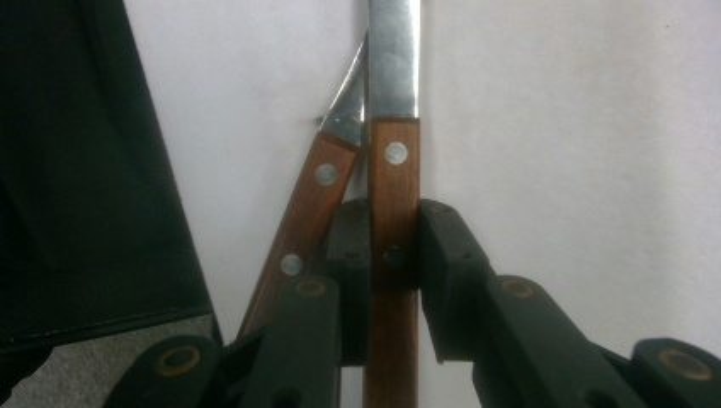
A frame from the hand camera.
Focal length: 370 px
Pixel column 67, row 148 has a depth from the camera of 18.5 cm.
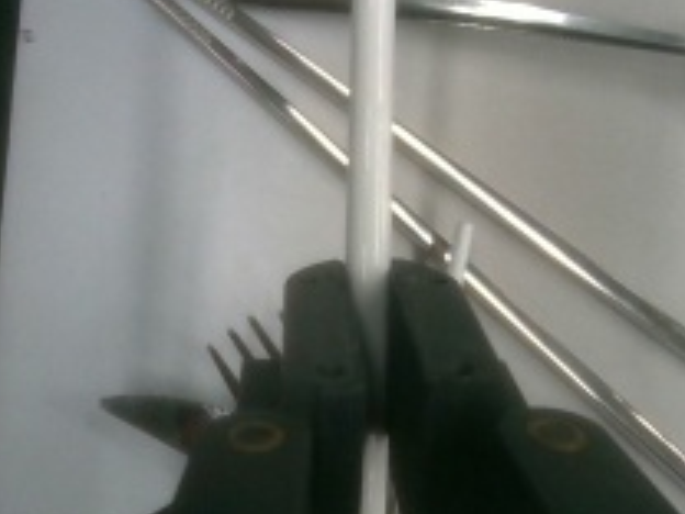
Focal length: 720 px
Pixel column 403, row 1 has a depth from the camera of 18.3 cm.
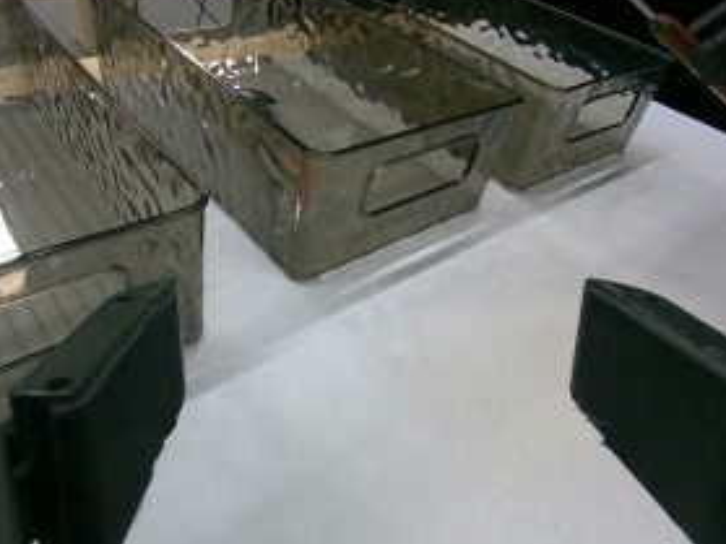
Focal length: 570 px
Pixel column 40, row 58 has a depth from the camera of 31.4 cm.
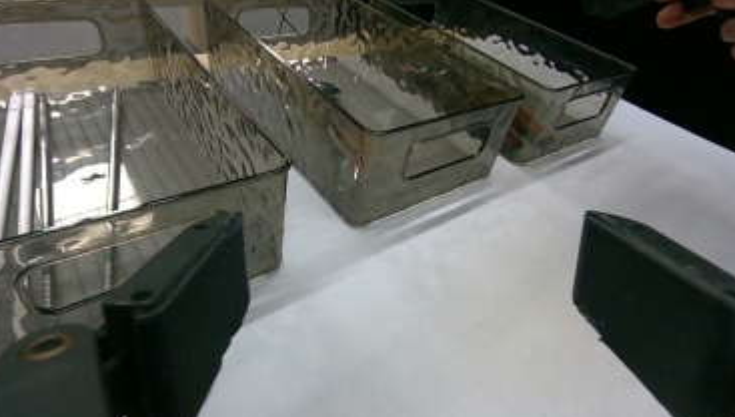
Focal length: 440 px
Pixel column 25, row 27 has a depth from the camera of 35.6 cm.
